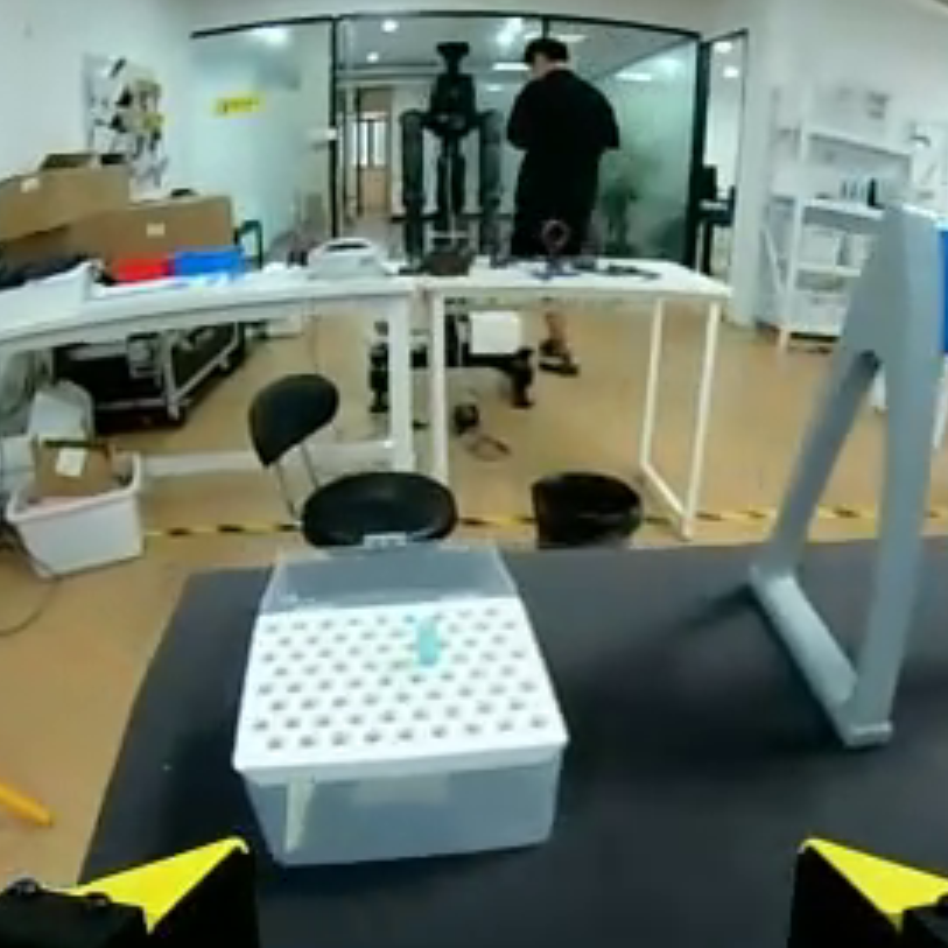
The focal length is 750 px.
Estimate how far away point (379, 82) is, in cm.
464.2
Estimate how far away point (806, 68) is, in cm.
362.9
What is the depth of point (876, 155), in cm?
391.7
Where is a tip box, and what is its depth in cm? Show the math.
Pixel: (397, 722)
Opposite edges: (235, 717), (549, 688)
Size in pixels = sqrt((549 - 235)**2 + (717 - 688)**2) = 315 px
Physical size ~ 13.0 cm
Depth = focal length * physical size / size in pixels = 750 * 13.0 / 315 = 31.0 cm
